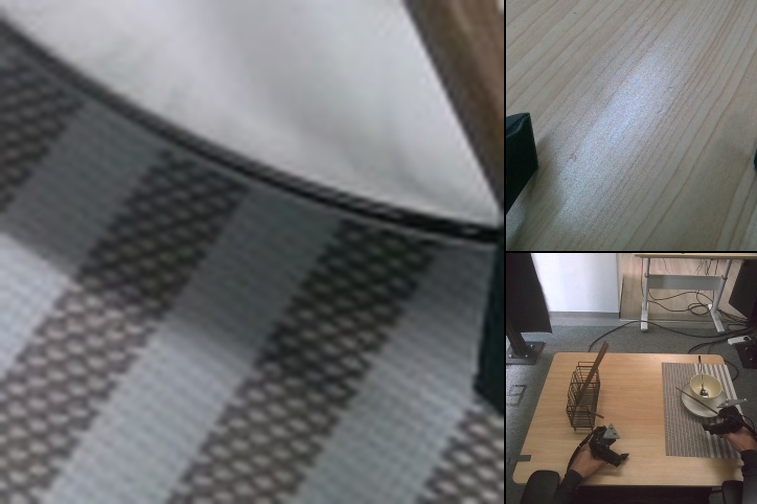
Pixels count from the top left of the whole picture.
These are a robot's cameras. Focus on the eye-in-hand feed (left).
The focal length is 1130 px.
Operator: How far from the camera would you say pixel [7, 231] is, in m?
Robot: 0.136 m.
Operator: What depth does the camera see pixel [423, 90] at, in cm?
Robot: 14.4 cm.
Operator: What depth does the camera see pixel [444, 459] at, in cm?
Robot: 14.1 cm.
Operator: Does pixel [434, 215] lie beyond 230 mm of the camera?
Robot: Nope.
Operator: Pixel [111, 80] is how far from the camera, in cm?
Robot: 11.8 cm.
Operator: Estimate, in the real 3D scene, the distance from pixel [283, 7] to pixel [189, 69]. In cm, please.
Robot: 1.7 cm.
